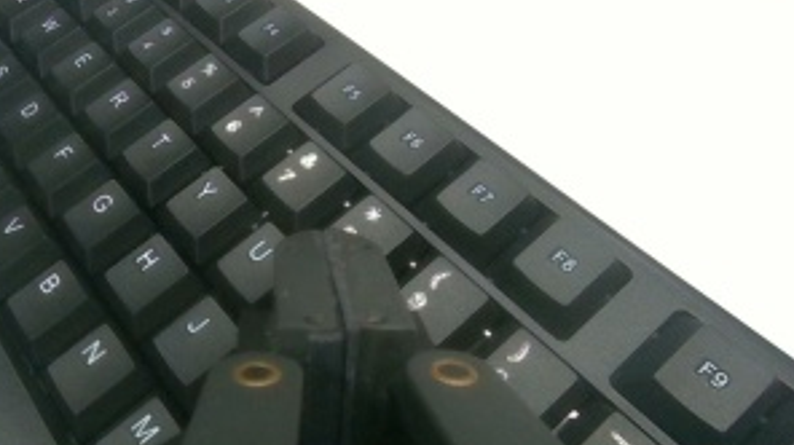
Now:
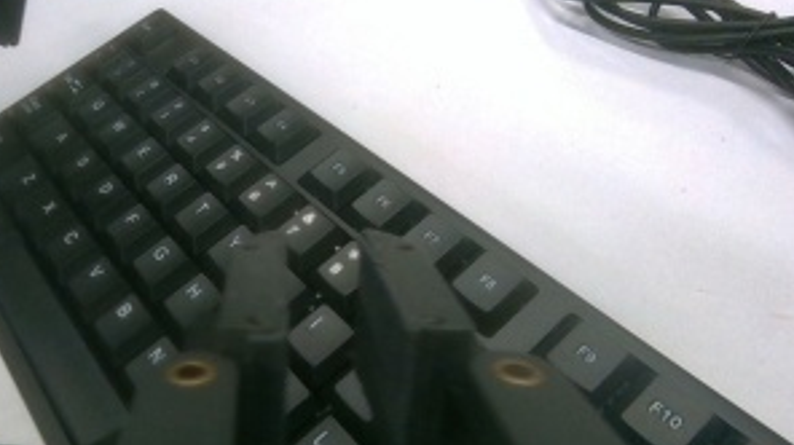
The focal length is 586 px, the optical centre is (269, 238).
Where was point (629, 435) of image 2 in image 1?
out of view
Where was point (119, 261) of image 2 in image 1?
[45, 212]
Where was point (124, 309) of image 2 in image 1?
[50, 282]
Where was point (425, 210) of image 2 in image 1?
[470, 154]
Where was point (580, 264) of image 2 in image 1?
[663, 231]
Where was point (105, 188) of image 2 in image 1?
[29, 111]
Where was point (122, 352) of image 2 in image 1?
[46, 343]
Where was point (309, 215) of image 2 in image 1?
[310, 157]
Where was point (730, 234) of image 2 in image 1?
out of view
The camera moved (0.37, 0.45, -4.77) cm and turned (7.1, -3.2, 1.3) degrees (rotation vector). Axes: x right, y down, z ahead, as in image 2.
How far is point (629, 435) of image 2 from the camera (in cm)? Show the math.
Same point in image 1: out of view, so can't triangulate
Depth ≈ 12.4 cm
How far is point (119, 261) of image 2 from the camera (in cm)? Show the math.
Same point in image 1: (45, 212)
Lens distortion: small
Corrected for the turn = (45, 212) rotated by (-7.1, 3.2, -1.3) degrees = (82, 289)
Shift in x = 82 − 119 = -37 px
Pixels from centre = 82 − 269 = -187 px
Depth = (focal length × move right − pixels from centre × move ahead) ÷ shift = (586 × 0.37 − (-187) × (-4.77)) ÷ (-37) = (216.82 − 891.99) ÷ (-37) = -675.17 ÷ (-37) = 18.2 cm
